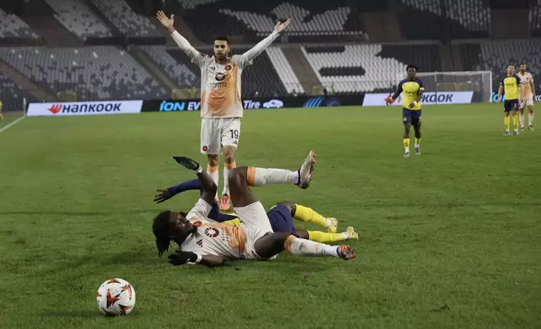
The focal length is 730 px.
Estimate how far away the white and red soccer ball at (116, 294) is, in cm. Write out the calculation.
Edge pixels: (95, 296), (136, 296)
Physical span ≈ 30.8 cm
Apparent span = 136 − 95 = 41 px
Distance from the camera = focal length × physical span / apparent span = 730 × 30.8 / 41 = 548.4 cm
